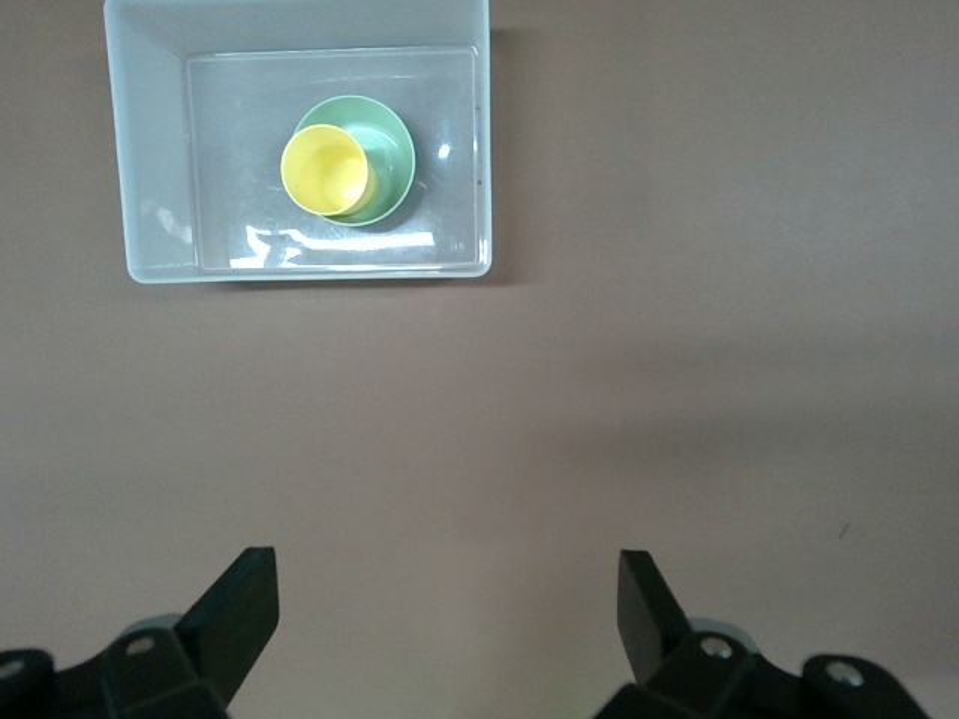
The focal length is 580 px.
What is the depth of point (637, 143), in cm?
57.4
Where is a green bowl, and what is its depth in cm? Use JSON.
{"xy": [378, 128], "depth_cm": 57.5}
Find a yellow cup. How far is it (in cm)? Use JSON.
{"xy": [327, 176], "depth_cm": 52.4}
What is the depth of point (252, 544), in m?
0.633
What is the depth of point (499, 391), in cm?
60.7
